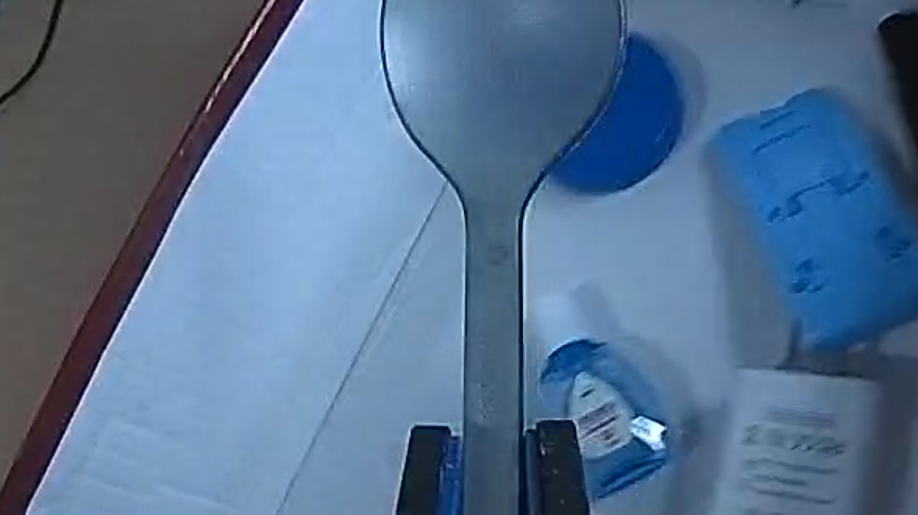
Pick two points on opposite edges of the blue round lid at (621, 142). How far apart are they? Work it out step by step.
Real size ≈ 4.4 cm
Edge pixels: (592, 194), (668, 63)
Size in pixels = √((668 − 592)² + (194 − 63)²) = 151 px
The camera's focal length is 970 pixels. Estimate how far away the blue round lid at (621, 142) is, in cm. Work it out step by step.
Depth = focal length × real size ÷ size in pixels = 970 × 4.4 ÷ 151 = 28.3 cm
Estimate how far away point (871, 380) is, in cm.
22.5
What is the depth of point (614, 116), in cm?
27.3
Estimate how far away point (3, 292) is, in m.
0.375
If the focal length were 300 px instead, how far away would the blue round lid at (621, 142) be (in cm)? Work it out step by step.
Depth = focal length × real size ÷ size in pixels = 300 × 4.4 ÷ 151 = 8.7 cm
